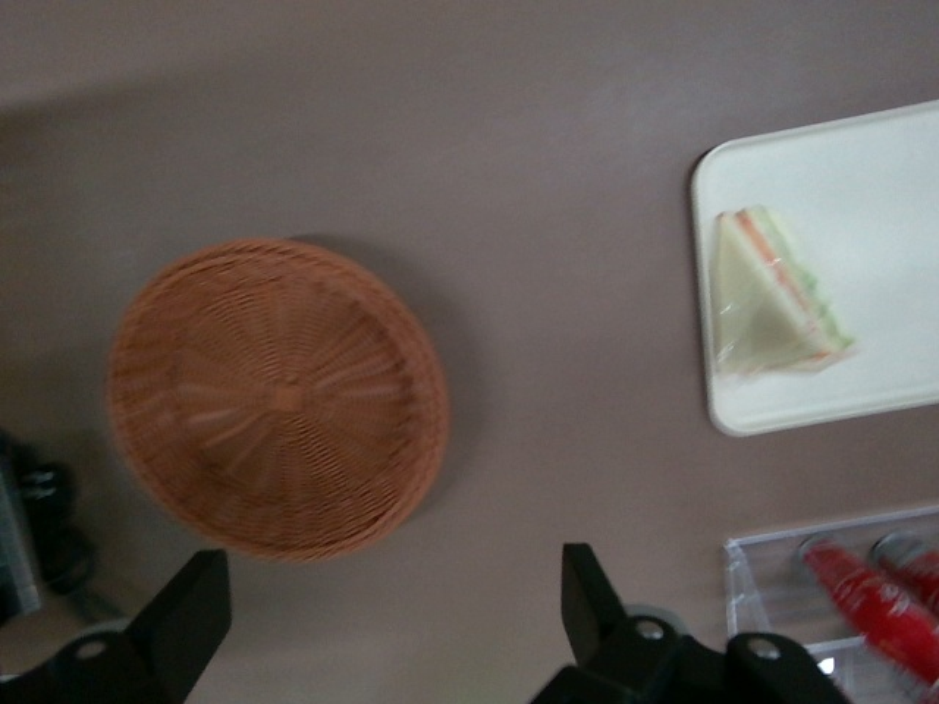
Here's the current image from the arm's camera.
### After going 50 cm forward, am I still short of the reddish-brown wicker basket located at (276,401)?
no

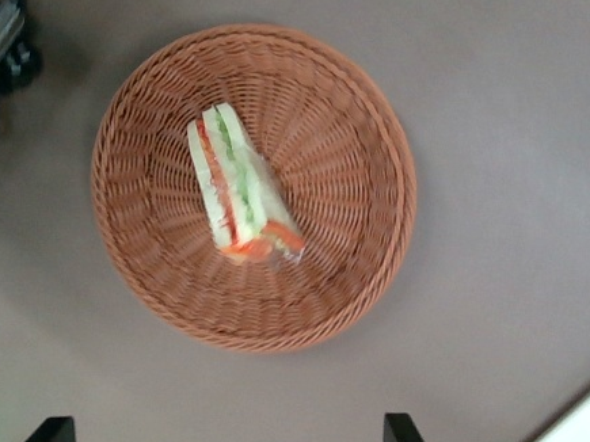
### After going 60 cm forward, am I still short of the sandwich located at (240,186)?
no

